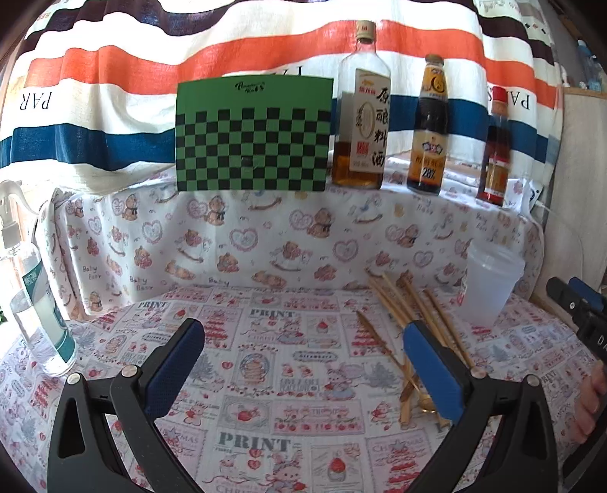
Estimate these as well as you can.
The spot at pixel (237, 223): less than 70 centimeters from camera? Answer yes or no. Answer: Yes
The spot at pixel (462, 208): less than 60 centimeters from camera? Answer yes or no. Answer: Yes
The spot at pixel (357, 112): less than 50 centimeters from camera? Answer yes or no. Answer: Yes
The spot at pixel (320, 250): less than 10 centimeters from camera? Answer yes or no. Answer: No
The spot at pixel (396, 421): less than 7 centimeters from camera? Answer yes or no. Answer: No
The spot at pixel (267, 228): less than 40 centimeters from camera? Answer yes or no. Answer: Yes
